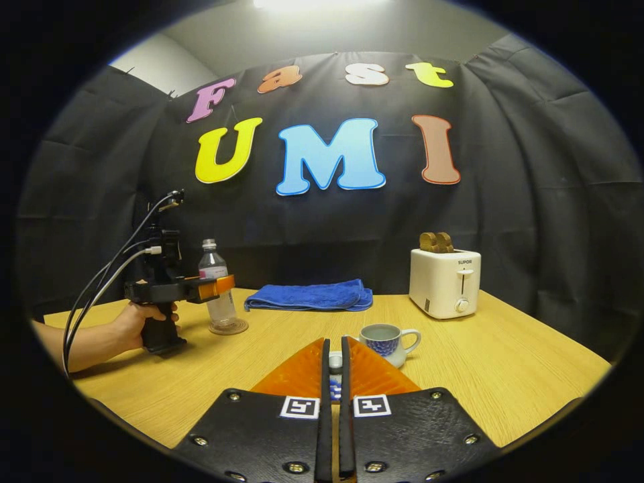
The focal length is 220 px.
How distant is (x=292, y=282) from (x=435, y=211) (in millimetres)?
549

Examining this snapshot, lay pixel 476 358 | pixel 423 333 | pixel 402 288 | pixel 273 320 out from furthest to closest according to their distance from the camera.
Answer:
pixel 402 288, pixel 273 320, pixel 423 333, pixel 476 358

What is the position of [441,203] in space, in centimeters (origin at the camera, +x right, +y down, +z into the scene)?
(39.3, -14.6, 62.4)

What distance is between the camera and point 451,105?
1.980 feet

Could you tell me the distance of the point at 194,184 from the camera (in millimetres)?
732

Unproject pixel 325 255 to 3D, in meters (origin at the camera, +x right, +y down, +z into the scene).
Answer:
(0.010, 0.052, 0.683)

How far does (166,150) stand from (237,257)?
758 millimetres

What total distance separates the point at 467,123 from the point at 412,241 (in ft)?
2.07

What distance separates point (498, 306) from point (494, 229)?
32.3 centimetres

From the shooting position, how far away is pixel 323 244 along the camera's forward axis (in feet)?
2.22

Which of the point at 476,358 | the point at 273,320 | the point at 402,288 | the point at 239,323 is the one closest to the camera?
the point at 476,358

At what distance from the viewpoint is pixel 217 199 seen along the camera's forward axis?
0.72 m

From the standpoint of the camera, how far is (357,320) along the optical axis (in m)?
0.47

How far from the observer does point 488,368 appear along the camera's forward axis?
0.625ft

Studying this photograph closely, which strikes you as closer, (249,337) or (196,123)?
(249,337)

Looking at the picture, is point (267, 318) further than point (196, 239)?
No

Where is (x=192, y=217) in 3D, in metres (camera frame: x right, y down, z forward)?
(-0.515, -0.110, 0.741)

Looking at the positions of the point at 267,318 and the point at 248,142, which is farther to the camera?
the point at 248,142

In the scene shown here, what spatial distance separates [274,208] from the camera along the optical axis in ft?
2.28

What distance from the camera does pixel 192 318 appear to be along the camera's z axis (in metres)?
0.45

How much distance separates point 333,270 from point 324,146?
0.48 m

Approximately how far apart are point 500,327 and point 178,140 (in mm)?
1420

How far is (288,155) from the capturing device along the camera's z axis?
2.250 feet
